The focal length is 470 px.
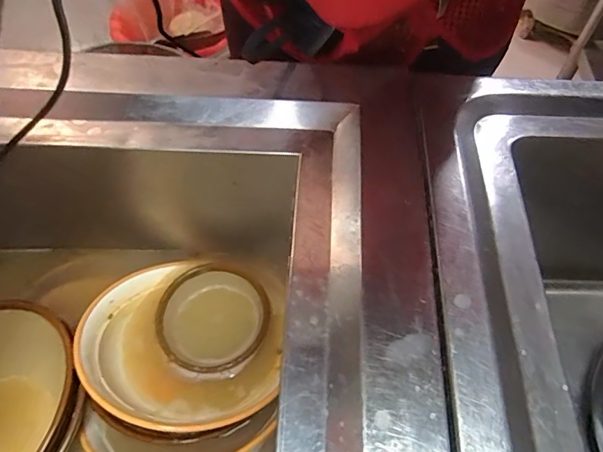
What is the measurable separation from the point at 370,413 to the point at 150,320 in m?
0.332

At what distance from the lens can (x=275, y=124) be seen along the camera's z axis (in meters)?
0.419

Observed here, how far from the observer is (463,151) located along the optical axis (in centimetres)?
38.3

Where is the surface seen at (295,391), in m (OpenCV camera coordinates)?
(-0.003, 0.105, 0.301)

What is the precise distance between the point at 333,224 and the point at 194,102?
169 mm

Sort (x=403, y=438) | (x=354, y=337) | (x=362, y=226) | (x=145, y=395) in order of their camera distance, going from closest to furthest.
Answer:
1. (x=403, y=438)
2. (x=354, y=337)
3. (x=362, y=226)
4. (x=145, y=395)

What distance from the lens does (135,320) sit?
538 millimetres

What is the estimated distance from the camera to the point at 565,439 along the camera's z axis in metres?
0.264

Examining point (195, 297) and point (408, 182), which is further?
point (195, 297)

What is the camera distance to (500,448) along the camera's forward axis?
0.257 meters

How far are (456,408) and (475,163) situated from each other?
7.84 inches

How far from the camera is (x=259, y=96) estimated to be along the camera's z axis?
16.84 inches

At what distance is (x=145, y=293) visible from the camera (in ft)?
1.799

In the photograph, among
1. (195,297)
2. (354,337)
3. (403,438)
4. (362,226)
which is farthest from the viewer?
(195,297)

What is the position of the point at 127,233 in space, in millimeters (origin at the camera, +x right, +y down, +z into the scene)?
(-201, 9, 575)

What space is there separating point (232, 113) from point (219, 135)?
0.079 ft

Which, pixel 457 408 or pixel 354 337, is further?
pixel 354 337

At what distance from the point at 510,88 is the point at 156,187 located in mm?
412

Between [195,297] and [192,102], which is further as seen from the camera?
[195,297]

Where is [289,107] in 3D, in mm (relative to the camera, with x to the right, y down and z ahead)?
(-10, -104, 418)

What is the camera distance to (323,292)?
0.336m

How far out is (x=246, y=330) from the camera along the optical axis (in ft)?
1.732

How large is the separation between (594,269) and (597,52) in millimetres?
1085
